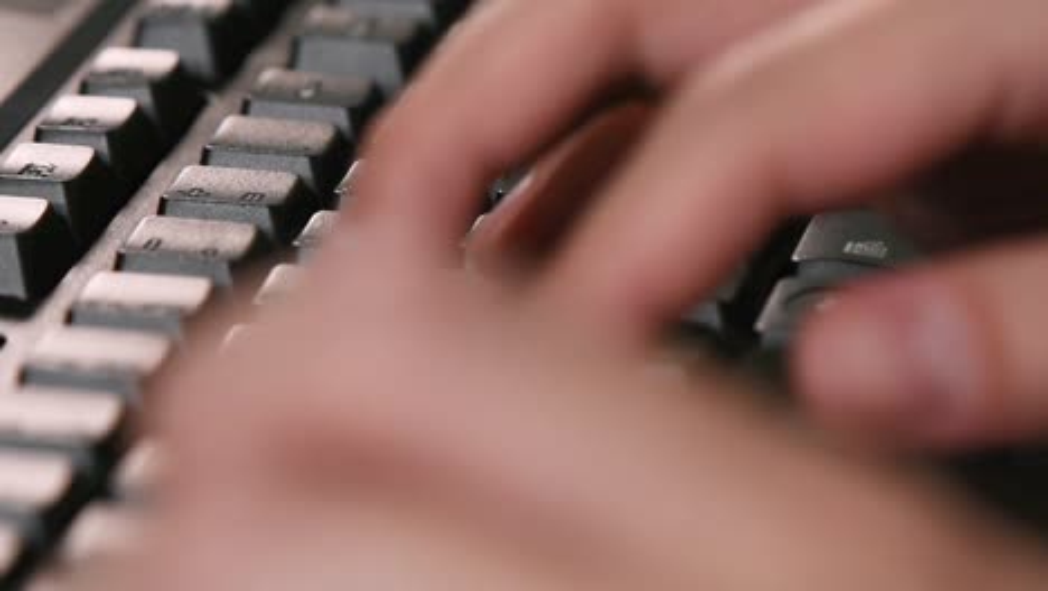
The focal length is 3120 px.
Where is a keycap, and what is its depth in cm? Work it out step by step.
Pixel: (242, 200)
Opposite edges: (169, 189), (314, 209)
Apparent size = √((314 − 169)² + (209 − 189)²) = 146 px
Physical size ≈ 1.6 cm
Distance = focal length × physical size ÷ apparent size = 3120 × 1.6 ÷ 146 = 34.2 cm
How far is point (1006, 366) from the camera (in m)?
0.275
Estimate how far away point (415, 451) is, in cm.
27.1
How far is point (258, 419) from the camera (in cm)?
27.5
